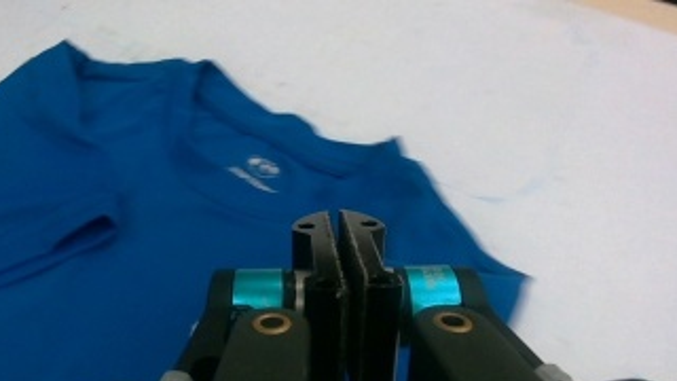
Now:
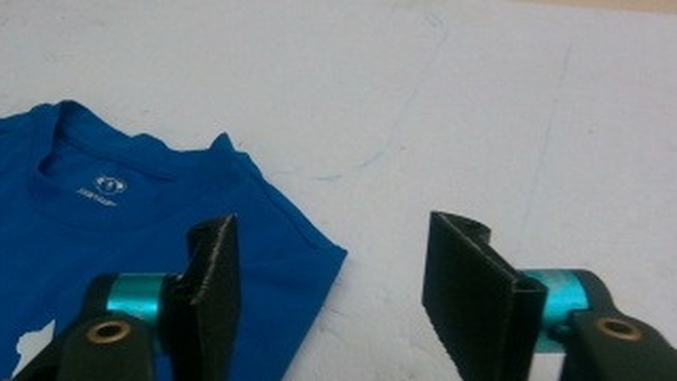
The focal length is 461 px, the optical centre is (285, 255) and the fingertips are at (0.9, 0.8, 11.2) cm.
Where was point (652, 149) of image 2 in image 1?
out of view
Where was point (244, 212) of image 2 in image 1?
[422, 227]
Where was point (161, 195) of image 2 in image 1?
[326, 191]
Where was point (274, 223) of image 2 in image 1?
[452, 242]
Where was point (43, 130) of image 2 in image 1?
[180, 89]
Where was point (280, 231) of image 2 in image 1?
[457, 252]
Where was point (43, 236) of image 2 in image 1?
[198, 214]
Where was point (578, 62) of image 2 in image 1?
out of view
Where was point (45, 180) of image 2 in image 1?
[199, 153]
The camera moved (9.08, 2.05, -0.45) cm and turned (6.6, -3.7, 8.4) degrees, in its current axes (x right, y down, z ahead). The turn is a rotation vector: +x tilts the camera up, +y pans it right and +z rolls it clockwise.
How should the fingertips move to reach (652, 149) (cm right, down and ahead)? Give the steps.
In image 1: out of view, so can't triangulate
Depth by eye ≈ 21.0 cm
Right of the camera ≈ 16.9 cm
Down from the camera ≈ -4.9 cm
From the fingertips = (right, down, depth) − fingertips = (16.9, -4.9, 21.0) − (0.9, 0.8, 11.2) = (16.0, -5.7, 9.8) cm
Is that point where the fingertips would close? no
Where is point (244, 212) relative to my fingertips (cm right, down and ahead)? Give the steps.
In image 1: (422, 227)
Lens distortion: small
Corrected for the turn = (422, 227) rotated by (-6.6, 3.7, -8.4) degrees = (453, 258)
Disparity in x = 453 − 244 = 209 px
Pixels from centre = 453 − 285 = 168 px
Depth = (focal length × move right − pixels from centre × move ahead) ÷ disparity = (461 × 9.08 − 168 × (-0.45)) ÷ 209 = (4185.88 − (-75.6)) ÷ 209 = 4261.48 ÷ 209 = 20.4 cm
Right of the camera = (x − centre x) × depth ÷ focal length = (244 − 285) × 20.4 ÷ 461 = -1.8 cm
Down from the camera = (y − centre y) × depth ÷ focal length = (212 − 255) × 20.4 ÷ 461 = -1.9 cm
From the fingertips = (right, down, depth) − fingertips = (-1.8, -1.9, 20.4) − (0.9, 0.8, 11.2) = (-2.7, -2.7, 9.2) cm
Is that point where the fingertips would close? no
